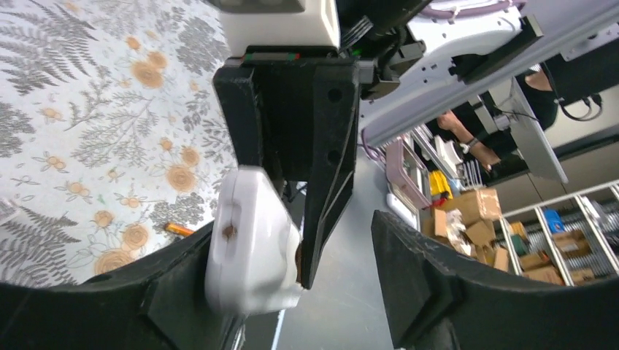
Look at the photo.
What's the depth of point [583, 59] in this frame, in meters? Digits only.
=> 0.812
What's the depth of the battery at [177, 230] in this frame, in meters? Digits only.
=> 0.404
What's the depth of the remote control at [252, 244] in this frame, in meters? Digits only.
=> 0.096
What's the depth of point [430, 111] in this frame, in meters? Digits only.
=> 0.756
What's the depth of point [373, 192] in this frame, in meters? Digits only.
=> 0.861
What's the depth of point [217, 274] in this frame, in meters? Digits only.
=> 0.094
